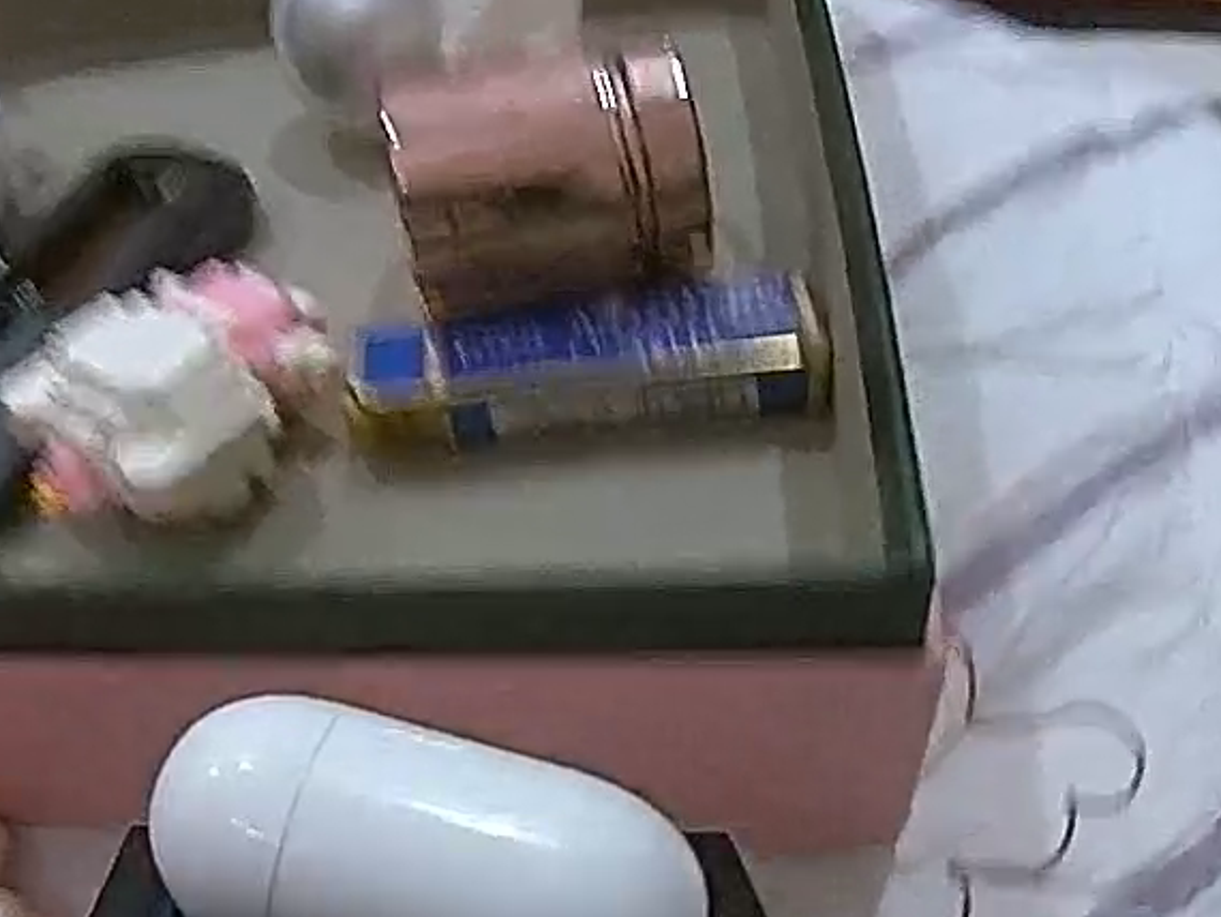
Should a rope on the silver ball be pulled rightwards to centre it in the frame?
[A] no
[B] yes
[B]

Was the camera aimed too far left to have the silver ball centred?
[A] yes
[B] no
[B]

